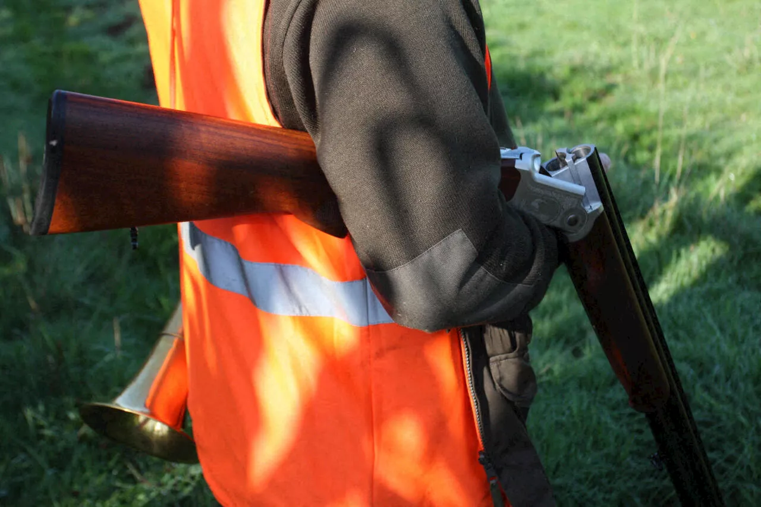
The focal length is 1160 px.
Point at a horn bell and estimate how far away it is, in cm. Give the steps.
Position in the image: (152, 402)
Endpoints: (135, 447), (181, 306)
Size in the image = √((181 - 135)² + (447 - 306)²) = 148 px
Actual size ≈ 17.0 cm
Depth = focal length · actual size / size in the image = 1160 · 17.0 / 148 = 133.2 cm
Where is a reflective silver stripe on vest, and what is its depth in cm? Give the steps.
Position in the image: (282, 283)
Endpoints: (184, 248), (391, 321)
Size in the image = √((391 - 184)² + (321 - 248)²) = 219 px
Actual size ≈ 18.5 cm
Depth = focal length · actual size / size in the image = 1160 · 18.5 / 219 = 98.0 cm
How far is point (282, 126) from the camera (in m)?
0.923
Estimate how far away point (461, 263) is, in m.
0.885
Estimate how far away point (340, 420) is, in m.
0.983
